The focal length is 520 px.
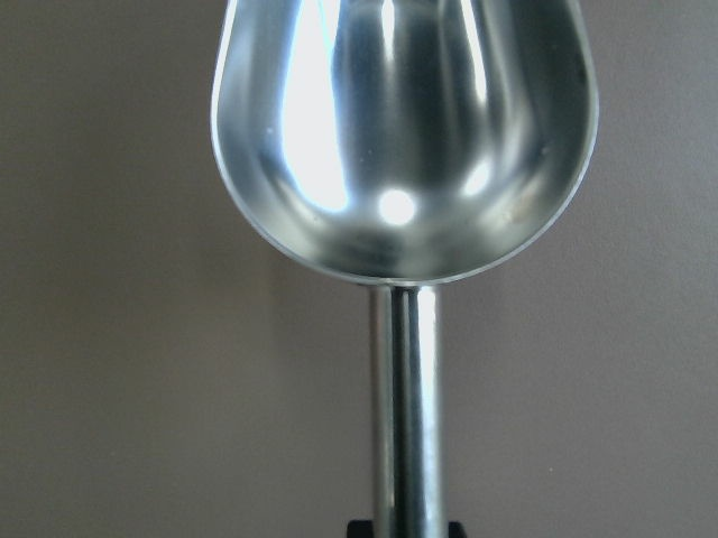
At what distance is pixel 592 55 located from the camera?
0.674 ft

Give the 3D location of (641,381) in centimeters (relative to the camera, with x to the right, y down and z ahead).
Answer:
(11.6, 4.7, 21.5)

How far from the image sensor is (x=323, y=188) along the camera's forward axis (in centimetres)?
13.2

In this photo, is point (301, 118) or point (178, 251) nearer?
point (301, 118)

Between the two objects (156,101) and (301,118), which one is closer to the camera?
(301,118)

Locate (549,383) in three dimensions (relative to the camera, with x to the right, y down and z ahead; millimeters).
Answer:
(79, 49, 217)

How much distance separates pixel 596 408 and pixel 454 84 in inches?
6.03

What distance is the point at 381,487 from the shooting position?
0.104 m

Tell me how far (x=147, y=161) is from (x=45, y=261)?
0.063m

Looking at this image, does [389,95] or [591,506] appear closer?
[389,95]

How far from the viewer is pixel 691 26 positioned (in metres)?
0.203

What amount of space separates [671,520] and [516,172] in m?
0.181

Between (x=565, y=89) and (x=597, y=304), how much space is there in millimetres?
108

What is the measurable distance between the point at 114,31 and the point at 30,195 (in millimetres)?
78

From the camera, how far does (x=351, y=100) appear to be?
13.5 centimetres

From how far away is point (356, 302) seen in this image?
0.218m

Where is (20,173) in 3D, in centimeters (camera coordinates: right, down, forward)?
(-14.5, -4.0, 22.1)

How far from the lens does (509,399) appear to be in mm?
218

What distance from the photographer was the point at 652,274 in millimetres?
211

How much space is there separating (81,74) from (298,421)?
0.173m

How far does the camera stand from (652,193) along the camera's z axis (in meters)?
0.209
